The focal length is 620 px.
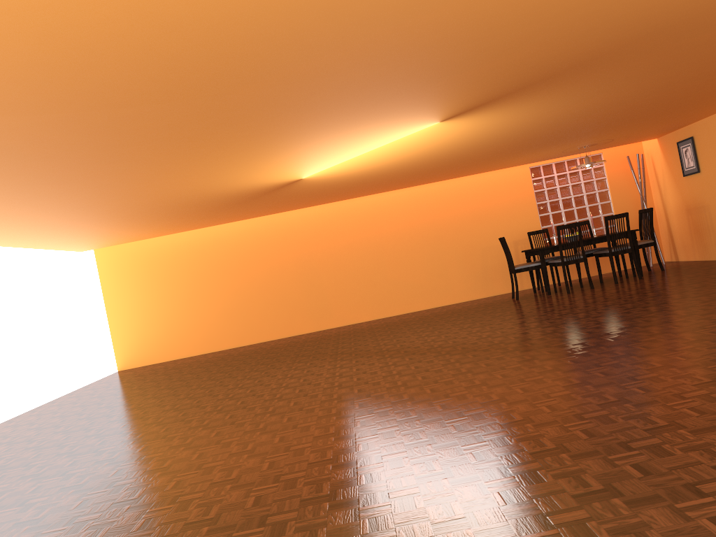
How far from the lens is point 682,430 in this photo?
2164mm

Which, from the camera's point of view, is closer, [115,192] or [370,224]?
[115,192]

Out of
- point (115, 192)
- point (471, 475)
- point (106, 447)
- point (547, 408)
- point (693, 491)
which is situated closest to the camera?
point (693, 491)

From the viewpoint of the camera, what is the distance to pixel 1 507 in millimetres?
2916

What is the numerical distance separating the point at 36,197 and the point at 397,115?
8.59 ft

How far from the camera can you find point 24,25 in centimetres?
192

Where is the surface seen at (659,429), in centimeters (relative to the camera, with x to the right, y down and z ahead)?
(108, 58, 222)

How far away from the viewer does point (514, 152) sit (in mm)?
7069

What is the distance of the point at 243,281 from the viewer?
8826 mm

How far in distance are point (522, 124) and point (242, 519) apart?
4.24 metres

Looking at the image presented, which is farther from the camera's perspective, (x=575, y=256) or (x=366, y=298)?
(x=366, y=298)

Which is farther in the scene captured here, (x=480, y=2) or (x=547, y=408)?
(x=547, y=408)

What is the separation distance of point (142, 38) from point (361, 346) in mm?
4388

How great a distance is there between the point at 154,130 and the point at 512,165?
19.3ft

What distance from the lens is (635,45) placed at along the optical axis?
11.6 feet

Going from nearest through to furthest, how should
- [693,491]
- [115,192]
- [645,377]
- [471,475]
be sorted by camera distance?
[693,491], [471,475], [645,377], [115,192]

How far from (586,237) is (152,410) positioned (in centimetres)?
608

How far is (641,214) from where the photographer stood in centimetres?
797

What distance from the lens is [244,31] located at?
89.9 inches

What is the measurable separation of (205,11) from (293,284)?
6873 millimetres

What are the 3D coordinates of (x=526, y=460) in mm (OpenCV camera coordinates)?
(589, 673, 2173)

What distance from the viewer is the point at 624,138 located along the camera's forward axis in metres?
7.73

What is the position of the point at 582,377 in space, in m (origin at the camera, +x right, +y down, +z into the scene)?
(1.15, 0.56, 3.17)
